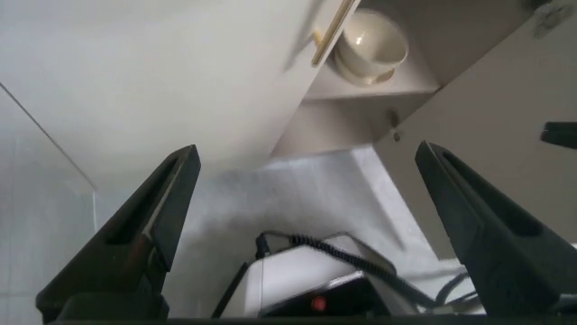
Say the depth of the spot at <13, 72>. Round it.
0.29 m
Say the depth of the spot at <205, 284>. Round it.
0.76 m
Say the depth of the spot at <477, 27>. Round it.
0.62 m
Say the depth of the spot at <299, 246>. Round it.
0.62 m
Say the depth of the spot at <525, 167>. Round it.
0.61 m
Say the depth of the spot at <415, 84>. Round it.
0.70 m
